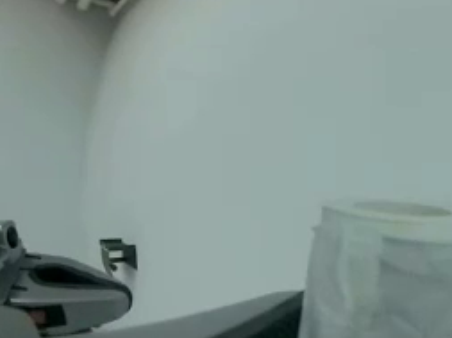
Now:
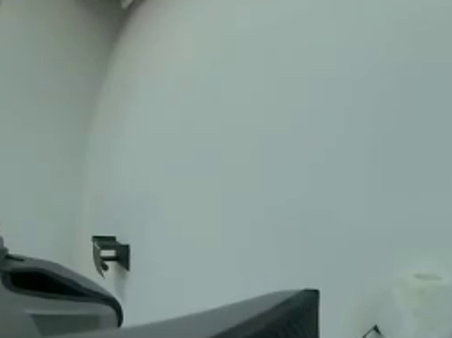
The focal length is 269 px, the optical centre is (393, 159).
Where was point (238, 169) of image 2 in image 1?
[232, 166]
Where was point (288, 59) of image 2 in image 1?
[271, 62]
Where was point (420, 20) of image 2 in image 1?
[389, 19]
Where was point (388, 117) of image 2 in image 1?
[362, 111]
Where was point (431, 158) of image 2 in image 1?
[401, 147]
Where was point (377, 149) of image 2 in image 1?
[354, 141]
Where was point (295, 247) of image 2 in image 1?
[287, 234]
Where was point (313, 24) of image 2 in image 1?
[293, 27]
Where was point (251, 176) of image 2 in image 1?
[244, 172]
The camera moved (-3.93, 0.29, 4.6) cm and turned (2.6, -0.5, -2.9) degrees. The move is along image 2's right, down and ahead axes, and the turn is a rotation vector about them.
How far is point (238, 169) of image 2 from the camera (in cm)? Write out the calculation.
Same point in image 1: (232, 166)
Lens distortion: too large to triangulate
Estimated depth ≈ 54.4 cm
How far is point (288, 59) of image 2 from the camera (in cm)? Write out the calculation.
Same point in image 1: (271, 62)
Lens distortion: too large to triangulate
Estimated depth ≈ 55.6 cm
